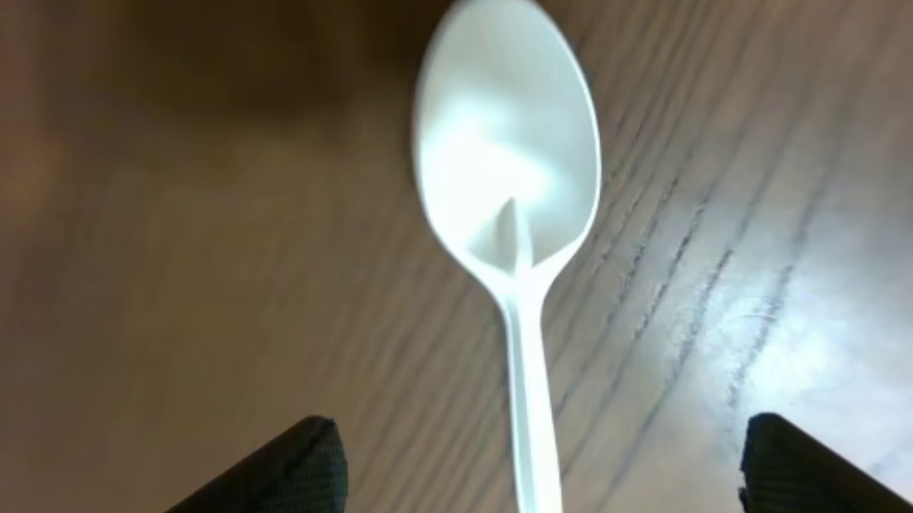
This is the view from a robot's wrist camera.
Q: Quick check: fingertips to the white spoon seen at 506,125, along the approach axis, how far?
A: 5.5 cm.
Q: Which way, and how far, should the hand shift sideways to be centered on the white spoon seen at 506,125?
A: 0.6 cm to the left.
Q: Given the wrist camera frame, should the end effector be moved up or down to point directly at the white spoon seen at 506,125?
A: Up.
